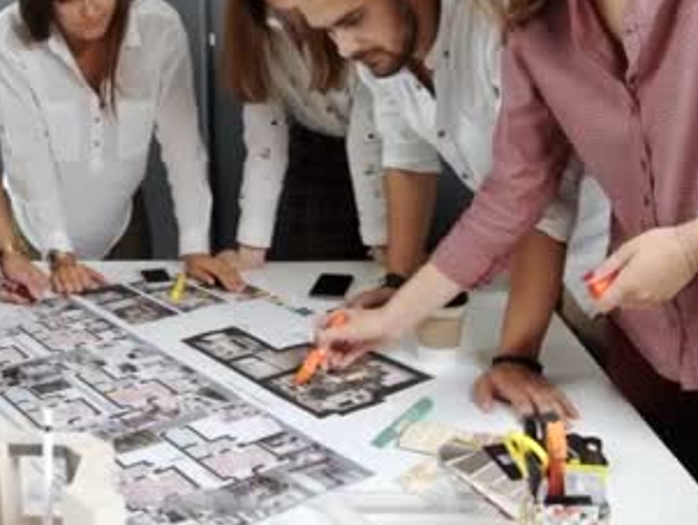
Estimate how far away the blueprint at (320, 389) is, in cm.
134.8
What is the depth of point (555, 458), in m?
0.847
